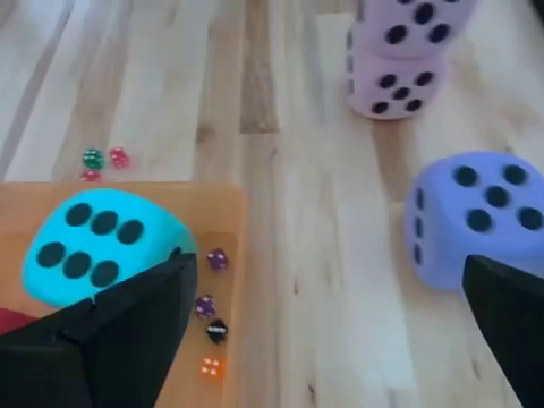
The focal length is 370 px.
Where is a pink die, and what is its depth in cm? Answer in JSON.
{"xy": [411, 26], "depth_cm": 27.0}
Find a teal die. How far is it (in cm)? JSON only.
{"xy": [109, 234], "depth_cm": 23.0}
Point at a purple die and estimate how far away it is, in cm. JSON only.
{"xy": [482, 205], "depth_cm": 23.6}
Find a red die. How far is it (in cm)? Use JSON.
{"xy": [119, 158], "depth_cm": 34.5}
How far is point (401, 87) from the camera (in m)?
0.33
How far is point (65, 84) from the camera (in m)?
0.41
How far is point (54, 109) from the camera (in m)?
0.39
